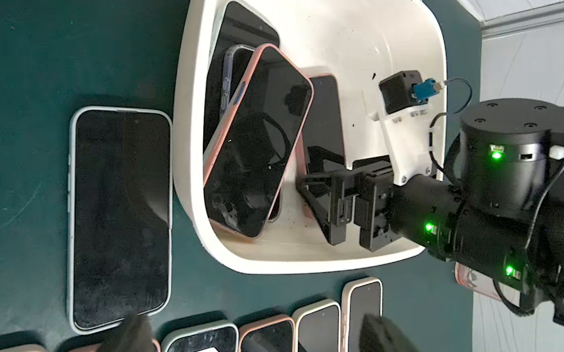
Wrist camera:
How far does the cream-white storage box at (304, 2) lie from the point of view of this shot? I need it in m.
0.366 m

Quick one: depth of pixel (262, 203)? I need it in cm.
29.5 cm

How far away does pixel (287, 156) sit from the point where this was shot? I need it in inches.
12.2 in

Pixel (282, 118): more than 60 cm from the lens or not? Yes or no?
no

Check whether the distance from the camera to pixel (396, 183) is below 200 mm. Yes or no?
no

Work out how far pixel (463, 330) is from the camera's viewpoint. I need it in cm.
70.5 cm

